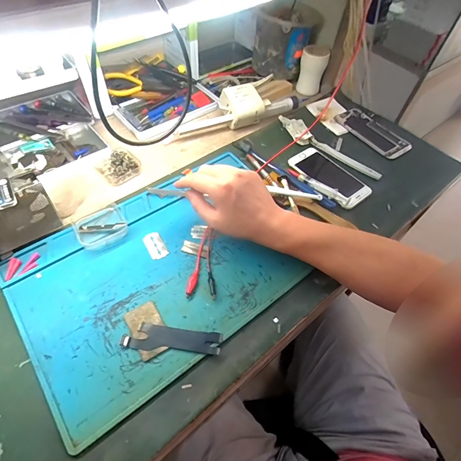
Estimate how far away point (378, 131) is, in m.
0.591
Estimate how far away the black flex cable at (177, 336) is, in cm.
34.6
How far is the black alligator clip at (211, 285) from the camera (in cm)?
38.5
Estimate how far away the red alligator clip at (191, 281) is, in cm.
38.8
